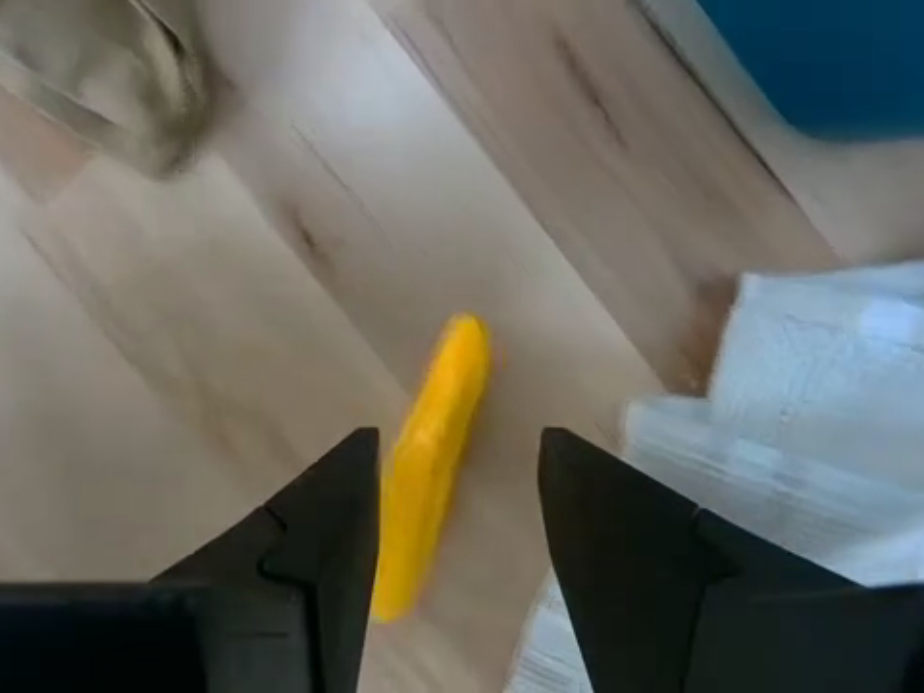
Q1. Looking at this photo, which direction (right or left) should the gripper shift to avoid the tan cloth @ column 99, row 58?
A1. right

Q2. if the gripper shifts left, is it moving away from the blue container @ column 874, row 68?
A2. Yes.

